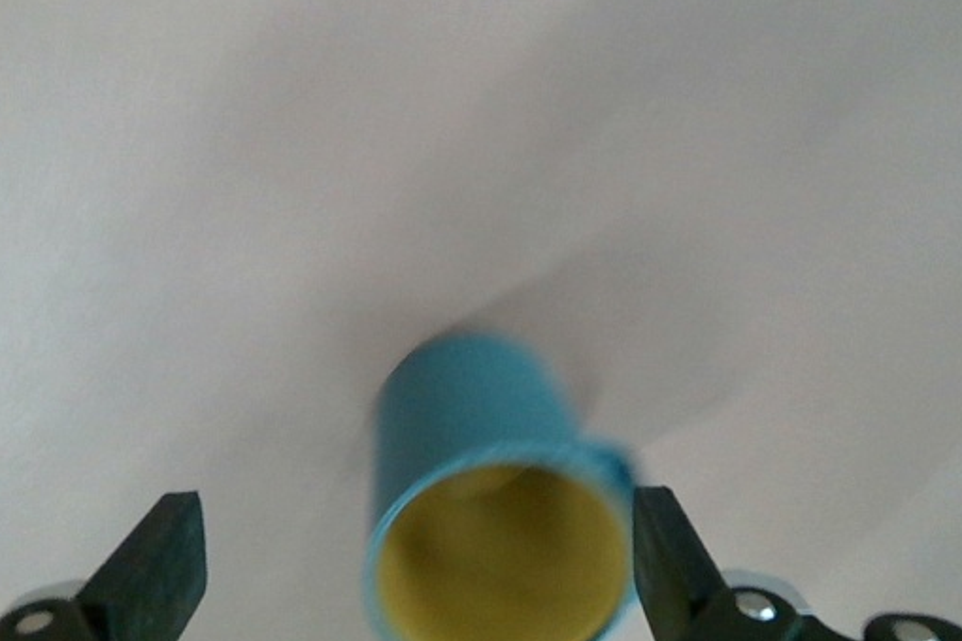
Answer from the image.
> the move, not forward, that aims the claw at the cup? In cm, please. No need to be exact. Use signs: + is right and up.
[+2, -7]
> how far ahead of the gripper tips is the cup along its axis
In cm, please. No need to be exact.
9
